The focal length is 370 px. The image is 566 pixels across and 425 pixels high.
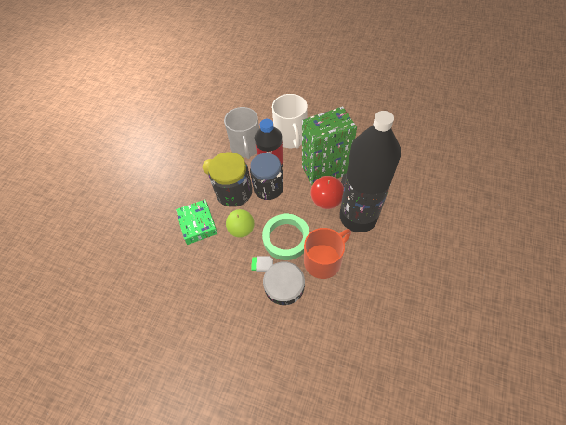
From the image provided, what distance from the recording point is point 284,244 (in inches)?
32.61

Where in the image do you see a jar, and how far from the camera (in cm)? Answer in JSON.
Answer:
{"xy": [267, 176], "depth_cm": 80.9}

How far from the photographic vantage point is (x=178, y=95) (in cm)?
109.1

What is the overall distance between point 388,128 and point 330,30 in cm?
77.6

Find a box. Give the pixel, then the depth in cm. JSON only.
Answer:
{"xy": [196, 221], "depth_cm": 83.6}

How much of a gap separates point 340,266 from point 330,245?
5.2cm

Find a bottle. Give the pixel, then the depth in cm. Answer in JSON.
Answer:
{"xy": [370, 174], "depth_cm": 64.9}

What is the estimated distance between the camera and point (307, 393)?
2.203 ft

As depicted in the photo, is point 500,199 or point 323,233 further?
point 500,199

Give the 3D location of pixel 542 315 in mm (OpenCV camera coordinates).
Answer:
(510, 203, 723)

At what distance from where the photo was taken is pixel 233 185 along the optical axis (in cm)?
80.9

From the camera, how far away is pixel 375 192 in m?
0.694

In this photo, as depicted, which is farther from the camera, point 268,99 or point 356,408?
point 268,99

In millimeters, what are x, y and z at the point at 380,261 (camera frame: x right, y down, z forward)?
(211, 106, 796)

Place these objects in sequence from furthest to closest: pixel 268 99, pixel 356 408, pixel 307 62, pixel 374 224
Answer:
1. pixel 307 62
2. pixel 268 99
3. pixel 374 224
4. pixel 356 408

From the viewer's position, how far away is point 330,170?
87.3 centimetres

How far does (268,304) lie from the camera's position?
759 mm

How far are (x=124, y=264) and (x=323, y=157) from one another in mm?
501

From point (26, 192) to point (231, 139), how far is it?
0.534 metres

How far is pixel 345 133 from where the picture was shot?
779 mm
